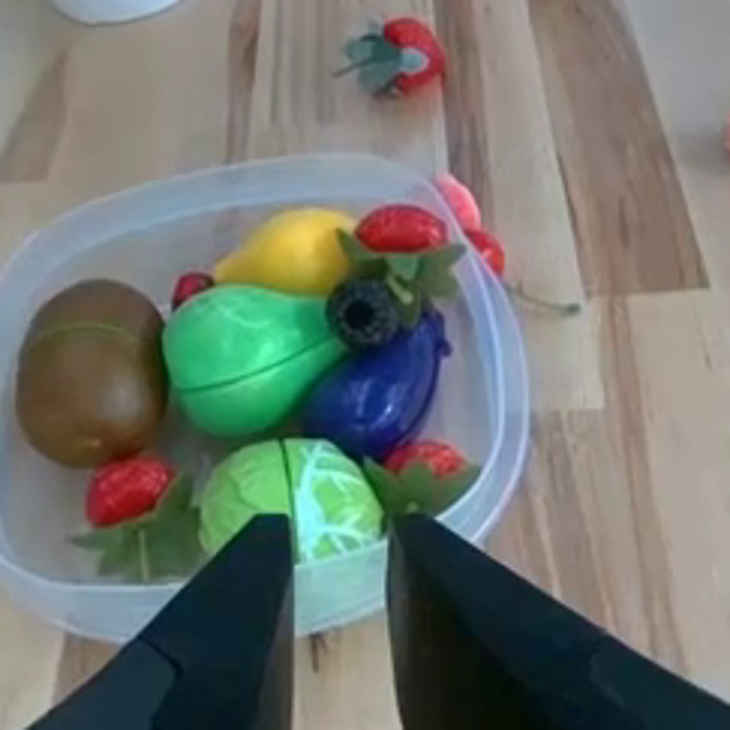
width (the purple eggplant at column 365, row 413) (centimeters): 2.9
